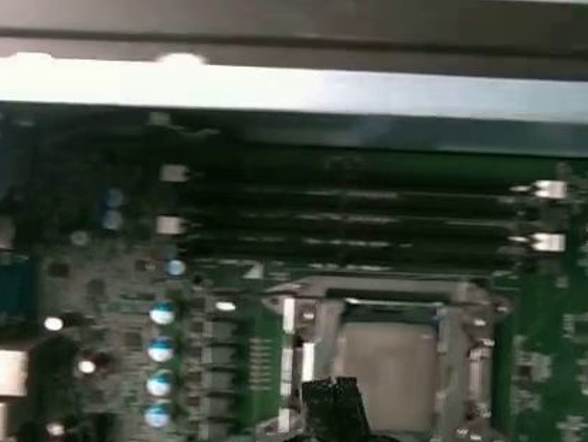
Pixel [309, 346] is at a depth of 23.1cm.
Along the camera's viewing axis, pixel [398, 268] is 23.5cm out.
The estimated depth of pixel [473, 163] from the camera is 23.2cm.
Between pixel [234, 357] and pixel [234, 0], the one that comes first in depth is pixel [234, 0].
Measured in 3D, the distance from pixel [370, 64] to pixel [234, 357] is 17.5cm.
